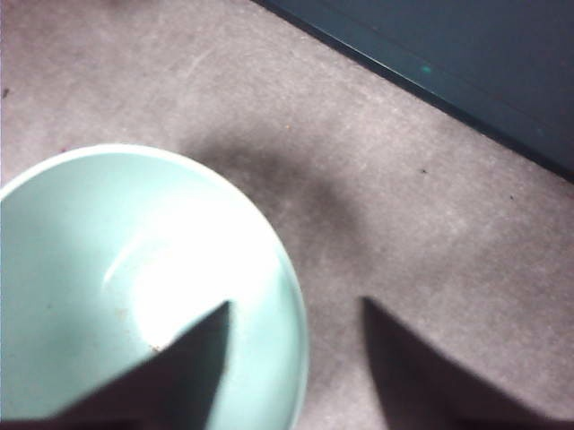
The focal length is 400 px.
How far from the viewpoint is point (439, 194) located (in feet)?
0.535

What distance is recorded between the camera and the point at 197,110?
181 mm

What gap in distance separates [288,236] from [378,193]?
1.64 inches

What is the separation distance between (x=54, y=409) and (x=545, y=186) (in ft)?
0.672

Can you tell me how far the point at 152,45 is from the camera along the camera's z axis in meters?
0.186

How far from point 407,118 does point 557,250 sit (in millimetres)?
77

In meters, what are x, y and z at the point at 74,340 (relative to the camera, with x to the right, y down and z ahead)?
(-0.089, 0.052, 0.166)

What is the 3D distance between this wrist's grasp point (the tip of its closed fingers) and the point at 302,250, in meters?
0.049

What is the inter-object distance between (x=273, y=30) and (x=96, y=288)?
13.6 cm

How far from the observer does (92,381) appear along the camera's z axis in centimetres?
16.5

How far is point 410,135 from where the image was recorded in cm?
16.6

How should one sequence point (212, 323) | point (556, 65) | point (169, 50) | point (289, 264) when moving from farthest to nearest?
point (169, 50) > point (556, 65) > point (289, 264) > point (212, 323)

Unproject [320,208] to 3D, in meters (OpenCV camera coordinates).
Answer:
(0.011, -0.002, 0.170)

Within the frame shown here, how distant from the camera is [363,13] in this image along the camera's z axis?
169 mm

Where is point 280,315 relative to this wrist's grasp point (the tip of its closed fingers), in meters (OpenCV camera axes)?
(-0.006, 0.009, 0.030)

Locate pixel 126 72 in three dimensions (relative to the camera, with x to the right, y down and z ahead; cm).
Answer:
(-7.7, -6.5, 18.7)

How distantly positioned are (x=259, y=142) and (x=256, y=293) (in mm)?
65

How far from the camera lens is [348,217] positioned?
0.168 meters

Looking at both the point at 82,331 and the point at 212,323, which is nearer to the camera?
the point at 212,323

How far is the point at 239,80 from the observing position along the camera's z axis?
179 millimetres

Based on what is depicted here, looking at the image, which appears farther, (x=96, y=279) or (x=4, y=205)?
(x=96, y=279)

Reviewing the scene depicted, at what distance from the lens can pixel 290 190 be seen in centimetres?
17.2

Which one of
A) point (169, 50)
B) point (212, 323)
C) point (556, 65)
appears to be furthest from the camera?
point (169, 50)

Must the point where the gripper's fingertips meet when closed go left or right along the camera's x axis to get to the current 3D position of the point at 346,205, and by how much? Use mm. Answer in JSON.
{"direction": "right", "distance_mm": 21}

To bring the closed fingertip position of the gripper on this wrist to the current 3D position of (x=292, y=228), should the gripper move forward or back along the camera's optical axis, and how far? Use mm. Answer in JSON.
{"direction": "forward", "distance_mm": 48}

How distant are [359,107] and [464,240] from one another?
0.069m
